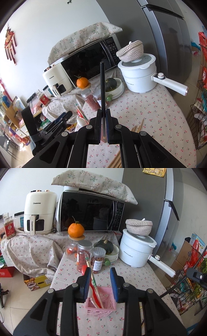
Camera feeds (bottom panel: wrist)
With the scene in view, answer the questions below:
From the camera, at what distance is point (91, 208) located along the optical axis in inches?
17.46

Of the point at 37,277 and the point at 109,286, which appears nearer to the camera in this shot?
the point at 109,286

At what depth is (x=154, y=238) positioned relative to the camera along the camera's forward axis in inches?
21.73

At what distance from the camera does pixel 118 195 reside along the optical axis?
0.445 metres

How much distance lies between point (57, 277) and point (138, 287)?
0.384m

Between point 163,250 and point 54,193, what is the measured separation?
1091mm

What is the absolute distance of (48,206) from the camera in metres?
0.353

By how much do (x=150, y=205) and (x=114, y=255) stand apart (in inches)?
20.81

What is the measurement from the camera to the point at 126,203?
0.707m

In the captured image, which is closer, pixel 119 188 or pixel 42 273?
pixel 119 188

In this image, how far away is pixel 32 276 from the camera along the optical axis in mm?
411

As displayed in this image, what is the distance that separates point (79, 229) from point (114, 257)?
225 mm

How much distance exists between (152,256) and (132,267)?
14.7 cm

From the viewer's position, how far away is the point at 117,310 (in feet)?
0.792

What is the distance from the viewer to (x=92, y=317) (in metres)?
0.205

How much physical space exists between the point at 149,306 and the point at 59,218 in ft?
1.608

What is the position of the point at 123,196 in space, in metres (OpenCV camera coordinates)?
(0.149, -0.391, 0.464)

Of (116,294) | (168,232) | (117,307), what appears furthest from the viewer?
(168,232)

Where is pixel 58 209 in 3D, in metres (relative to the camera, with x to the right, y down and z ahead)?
(-0.264, -0.246, 0.374)

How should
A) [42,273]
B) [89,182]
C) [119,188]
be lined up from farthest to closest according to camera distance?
[42,273] → [119,188] → [89,182]

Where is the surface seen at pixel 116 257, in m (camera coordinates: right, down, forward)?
(0.072, 0.031, 0.452)

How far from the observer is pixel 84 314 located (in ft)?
0.686

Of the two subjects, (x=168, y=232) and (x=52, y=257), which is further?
(x=168, y=232)
